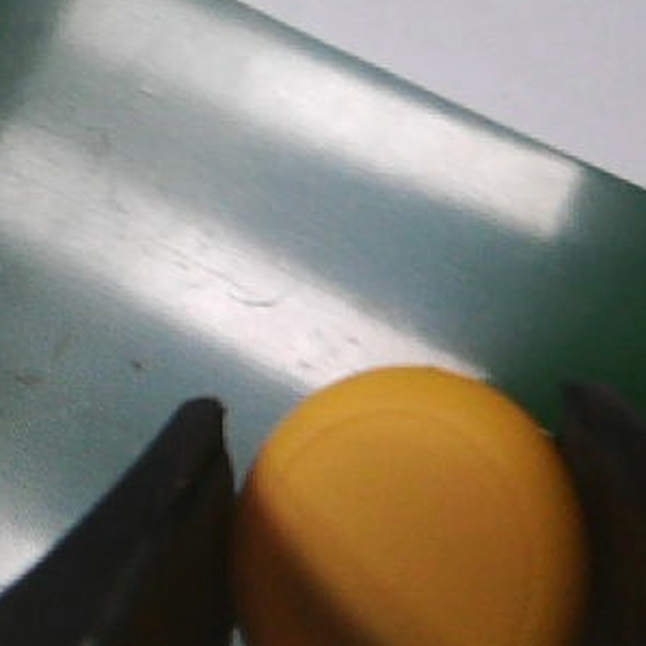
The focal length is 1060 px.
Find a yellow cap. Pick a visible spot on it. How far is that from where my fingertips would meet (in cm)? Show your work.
Where the fingertips would meet: pixel (413, 478), depth ≈ 11.7 cm
Yellow cap: pixel (409, 534), depth ≈ 9.6 cm
Forward = object depth − fingertip depth = 9.6 − 11.7 = -2.1 cm
Right of the fingertips ≈ -0.1 cm
Down from the fingertips ≈ -0.1 cm
Total distance = √(forward² + right² + down²) = √((-2.1)² + (-0.1)² + (-0.1)²) = 2.1 cm
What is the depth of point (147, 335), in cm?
25.0
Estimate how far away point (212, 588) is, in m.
0.095
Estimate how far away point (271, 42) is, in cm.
26.3
